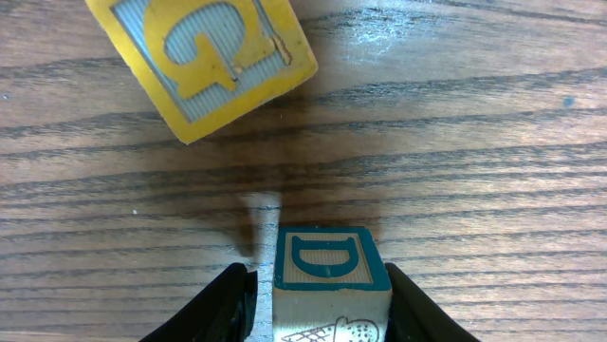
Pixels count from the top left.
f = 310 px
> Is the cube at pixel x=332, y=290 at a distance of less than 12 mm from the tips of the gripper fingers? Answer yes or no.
no
